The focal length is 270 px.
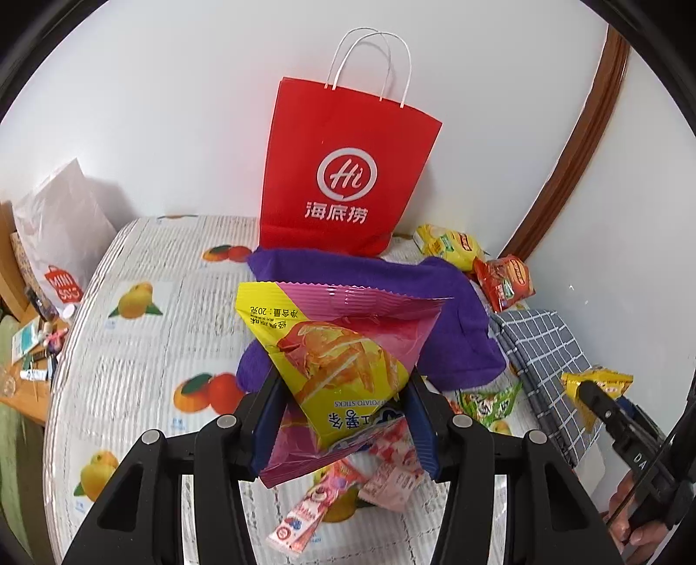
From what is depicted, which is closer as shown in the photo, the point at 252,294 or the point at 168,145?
the point at 252,294

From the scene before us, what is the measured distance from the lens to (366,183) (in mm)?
354

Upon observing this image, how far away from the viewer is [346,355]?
97 millimetres

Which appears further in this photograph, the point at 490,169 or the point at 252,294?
the point at 490,169

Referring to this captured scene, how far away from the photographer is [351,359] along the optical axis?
0.315 ft

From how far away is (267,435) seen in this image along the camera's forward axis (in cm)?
7.5

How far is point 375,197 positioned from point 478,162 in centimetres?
30.0

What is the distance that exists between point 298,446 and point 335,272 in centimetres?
32.0

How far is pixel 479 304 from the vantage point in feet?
1.346

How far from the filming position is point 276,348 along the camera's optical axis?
101 millimetres

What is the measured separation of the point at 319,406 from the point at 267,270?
0.284m

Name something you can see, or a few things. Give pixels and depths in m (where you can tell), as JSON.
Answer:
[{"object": "red paper bag", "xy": [348, 174], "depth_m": 0.339}, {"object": "green pack", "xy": [487, 402], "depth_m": 0.279}, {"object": "fruit-print tablecloth", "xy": [144, 348], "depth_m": 0.252}, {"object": "white bag", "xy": [61, 226]}]

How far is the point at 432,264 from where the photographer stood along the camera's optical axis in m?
0.471

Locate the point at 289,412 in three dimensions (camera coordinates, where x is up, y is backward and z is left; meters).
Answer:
(-0.045, -0.100, 0.022)

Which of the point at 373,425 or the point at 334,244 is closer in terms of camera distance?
the point at 373,425

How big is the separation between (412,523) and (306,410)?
23.4 cm

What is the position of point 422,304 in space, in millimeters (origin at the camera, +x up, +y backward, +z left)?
(-2, -120, -36)

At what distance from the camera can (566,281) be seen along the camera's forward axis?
53.2cm
